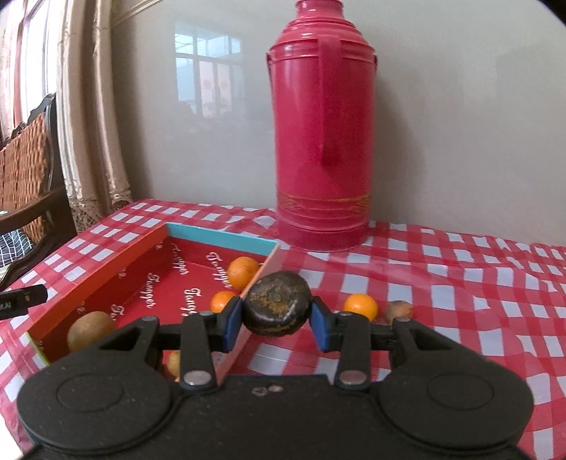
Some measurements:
1. Which one is more distant from the lens: the brownish fruit near (398, 310) or the surface at (172, 233)? Tell me briefly.
The surface at (172, 233), by depth.
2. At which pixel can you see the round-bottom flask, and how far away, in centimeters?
I'd need a view that shows the round-bottom flask, and this one doesn't.
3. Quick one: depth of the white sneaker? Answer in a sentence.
No white sneaker in view, so I can't say.
4. Point to the tall red plastic thermos flask, then give the depth in centimeters.
(321, 141), 27.5 centimeters
